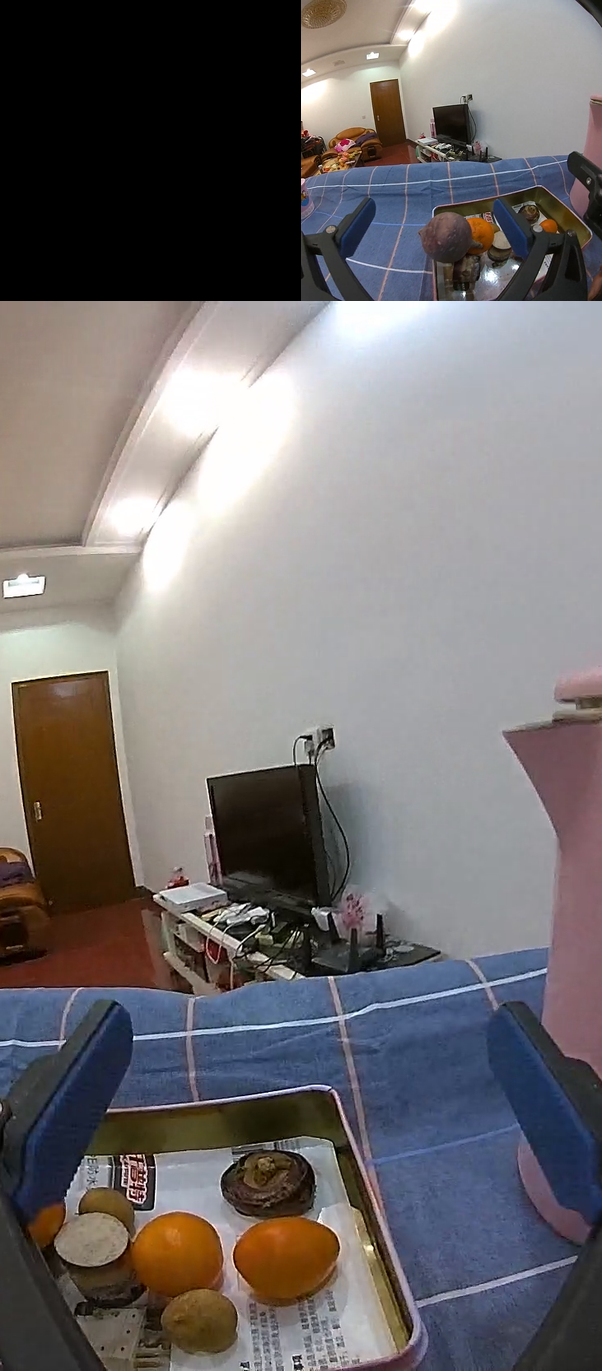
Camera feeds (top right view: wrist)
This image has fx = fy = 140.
The range from the camera to the purple fruit located at (447, 236) is 100 millimetres.
The gold tin located at (484, 204) is at a depth of 211 millimetres.
Between pixel (499, 193) and pixel (359, 172), the one closer to the camera is pixel (499, 193).
The estimated distance from the gold tin located at (484, 204) to pixel (527, 154) is 1078 millimetres.
The camera's distance to pixel (366, 63) comes out to 3197 millimetres.
distance from pixel (337, 77) to the purple fruit located at (447, 236) is roughly 4853 millimetres
The depth of pixel (337, 77) exceeds that of pixel (527, 154) by 1664 millimetres.
Of pixel (414, 43) and pixel (448, 132), the more remote from the camera is pixel (414, 43).
